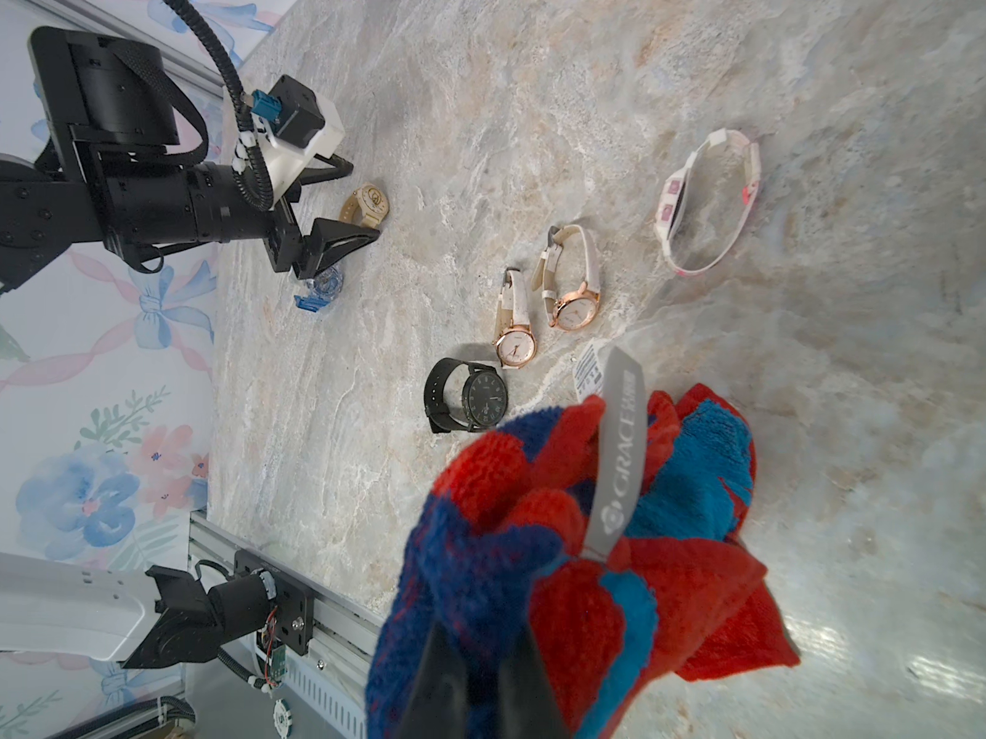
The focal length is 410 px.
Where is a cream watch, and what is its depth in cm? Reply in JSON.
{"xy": [571, 311], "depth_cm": 27.6}
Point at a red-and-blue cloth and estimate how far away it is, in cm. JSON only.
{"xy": [485, 576], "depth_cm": 7.4}
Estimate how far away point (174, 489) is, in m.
0.713
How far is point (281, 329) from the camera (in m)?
0.557
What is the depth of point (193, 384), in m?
0.739
